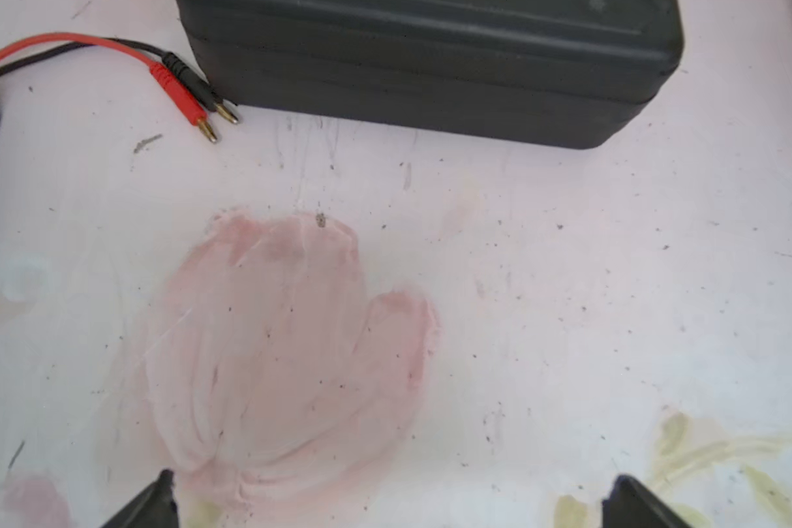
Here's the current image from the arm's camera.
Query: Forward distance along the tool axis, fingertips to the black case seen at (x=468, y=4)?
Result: Something like 0.107 m.
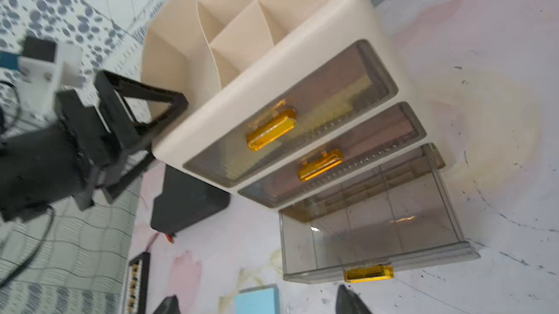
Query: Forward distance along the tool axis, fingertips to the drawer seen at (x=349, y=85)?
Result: Something like 0.147 m.
